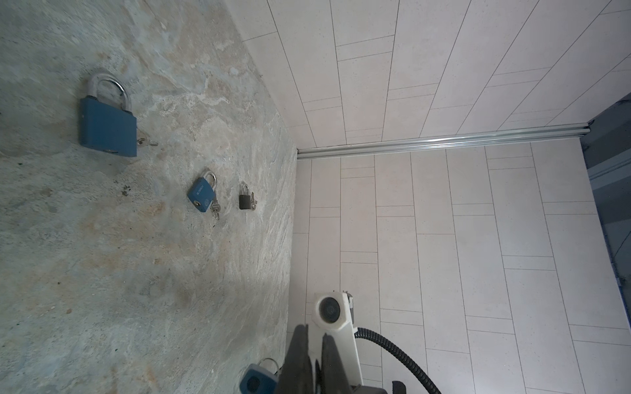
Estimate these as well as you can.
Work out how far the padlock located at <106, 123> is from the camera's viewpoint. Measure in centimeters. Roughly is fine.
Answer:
around 21 cm
